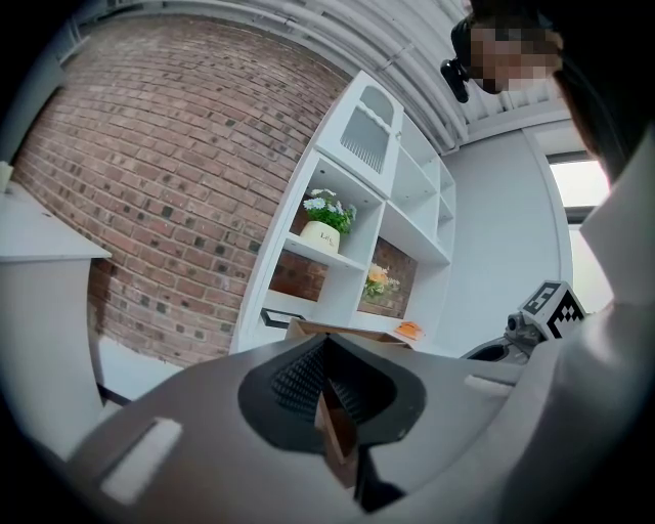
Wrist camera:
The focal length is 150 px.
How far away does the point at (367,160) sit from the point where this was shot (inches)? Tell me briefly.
Roughly 18.0 in from the viewpoint.

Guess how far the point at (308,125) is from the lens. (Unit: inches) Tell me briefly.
26.7 in from the camera.

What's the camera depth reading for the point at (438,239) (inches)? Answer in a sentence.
I'd say 34.1 in.

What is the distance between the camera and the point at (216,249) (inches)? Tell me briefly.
Estimated at 20.5 in.

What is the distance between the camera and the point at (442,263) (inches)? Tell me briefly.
Roughly 34.5 in from the viewpoint.

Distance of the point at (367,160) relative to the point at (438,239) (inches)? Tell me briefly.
Best guess: 29.1 in.

